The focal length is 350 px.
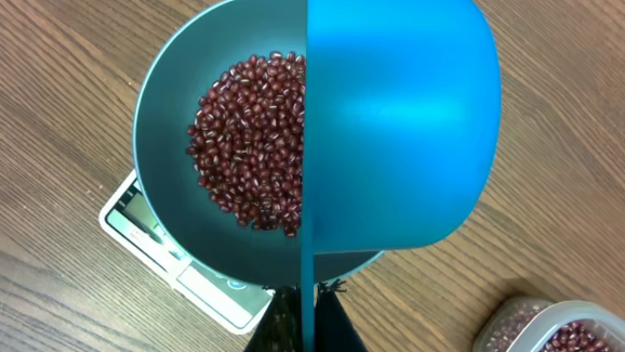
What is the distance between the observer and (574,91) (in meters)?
0.31

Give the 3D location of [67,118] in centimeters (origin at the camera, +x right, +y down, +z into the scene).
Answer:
(-19.8, -4.6, 28.2)

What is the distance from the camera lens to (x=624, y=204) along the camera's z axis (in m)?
0.32

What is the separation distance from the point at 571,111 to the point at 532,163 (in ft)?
0.19

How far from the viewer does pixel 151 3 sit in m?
0.28

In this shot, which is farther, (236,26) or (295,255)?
(295,255)

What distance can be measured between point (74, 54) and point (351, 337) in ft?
1.05

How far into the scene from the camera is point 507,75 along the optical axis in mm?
306

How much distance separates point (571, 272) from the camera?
318mm

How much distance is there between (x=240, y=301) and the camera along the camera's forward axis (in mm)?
281

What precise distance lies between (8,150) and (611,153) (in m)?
0.52

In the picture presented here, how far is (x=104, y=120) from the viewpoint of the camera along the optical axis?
28.4cm

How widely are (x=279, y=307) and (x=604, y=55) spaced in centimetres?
38.4

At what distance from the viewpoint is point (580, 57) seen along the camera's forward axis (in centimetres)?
31.1

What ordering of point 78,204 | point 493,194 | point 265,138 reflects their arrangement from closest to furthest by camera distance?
point 265,138 < point 78,204 < point 493,194

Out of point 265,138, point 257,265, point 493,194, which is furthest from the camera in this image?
point 493,194

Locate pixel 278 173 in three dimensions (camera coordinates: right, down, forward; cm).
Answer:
(-2.3, -0.1, 23.8)

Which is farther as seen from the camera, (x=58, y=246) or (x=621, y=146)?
(x=621, y=146)

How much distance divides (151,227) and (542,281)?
0.34 metres

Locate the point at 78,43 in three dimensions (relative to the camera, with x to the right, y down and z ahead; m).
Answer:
(-0.188, -0.106, 0.280)

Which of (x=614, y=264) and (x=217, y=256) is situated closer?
(x=217, y=256)

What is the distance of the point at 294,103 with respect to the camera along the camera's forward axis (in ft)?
0.78

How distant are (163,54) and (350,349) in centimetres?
17.9
